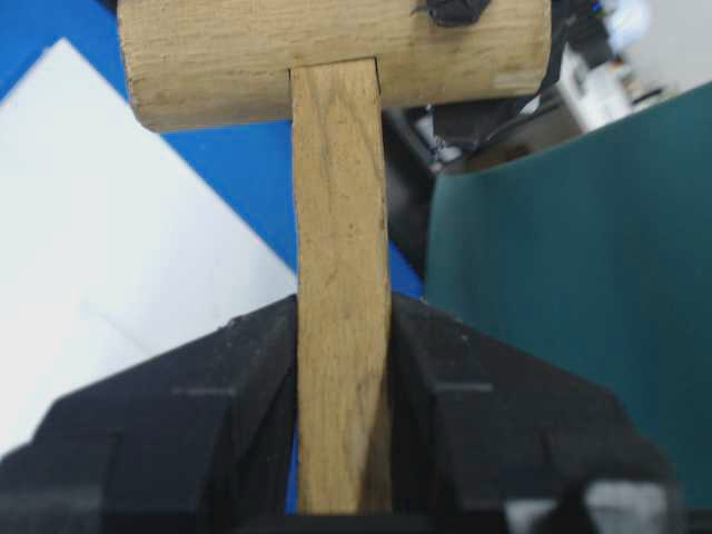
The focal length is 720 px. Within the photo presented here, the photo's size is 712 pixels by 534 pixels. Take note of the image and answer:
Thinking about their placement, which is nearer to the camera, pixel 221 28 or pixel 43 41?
pixel 221 28

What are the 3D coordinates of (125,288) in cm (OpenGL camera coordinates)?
(-12.2, -0.6, -38.9)

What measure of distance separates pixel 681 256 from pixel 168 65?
0.391 metres

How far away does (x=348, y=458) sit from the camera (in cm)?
12.0

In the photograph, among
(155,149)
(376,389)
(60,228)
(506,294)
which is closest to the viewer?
(376,389)

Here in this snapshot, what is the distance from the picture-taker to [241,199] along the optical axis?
51.8cm

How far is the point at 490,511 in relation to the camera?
0.207ft

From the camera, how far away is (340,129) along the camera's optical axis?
136mm

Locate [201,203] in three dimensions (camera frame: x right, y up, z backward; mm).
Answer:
(-98, 49, -473)

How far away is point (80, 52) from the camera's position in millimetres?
433

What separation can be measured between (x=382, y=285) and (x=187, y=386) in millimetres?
51

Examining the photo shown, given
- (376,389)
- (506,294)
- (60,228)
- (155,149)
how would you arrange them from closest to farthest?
1. (376,389)
2. (60,228)
3. (155,149)
4. (506,294)

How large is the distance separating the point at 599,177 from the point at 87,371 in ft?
1.301

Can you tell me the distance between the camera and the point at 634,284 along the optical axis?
46.6 centimetres

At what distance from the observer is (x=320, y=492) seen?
11.8 cm

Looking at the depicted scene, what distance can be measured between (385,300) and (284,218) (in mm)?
436

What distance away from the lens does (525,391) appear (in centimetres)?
8.3

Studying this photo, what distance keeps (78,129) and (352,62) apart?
0.307m

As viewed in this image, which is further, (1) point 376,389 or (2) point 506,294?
(2) point 506,294

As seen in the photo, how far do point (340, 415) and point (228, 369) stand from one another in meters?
0.037

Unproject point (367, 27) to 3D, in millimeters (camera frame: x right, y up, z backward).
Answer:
(3, 49, -141)

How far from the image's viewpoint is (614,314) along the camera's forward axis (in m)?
0.468

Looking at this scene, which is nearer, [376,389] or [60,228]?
[376,389]
